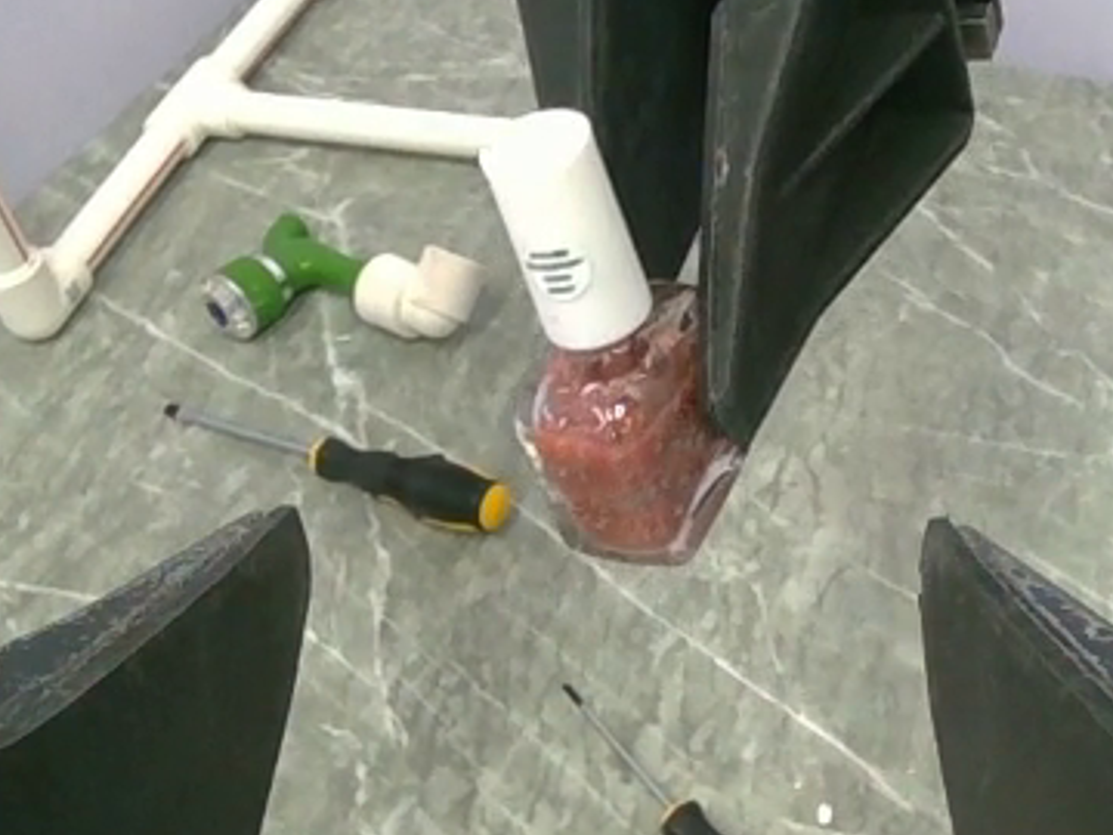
If a waterline drawn on the image rose steadily from its bottom edge, which of the white cap @ (548, 168) or the polish bottle @ (629, 453) would it reach last? Answer: the white cap
With y measured upward from the image's bottom edge, is the y of the polish bottle @ (629, 453) greater than the y of the white cap @ (548, 168)? Answer: no
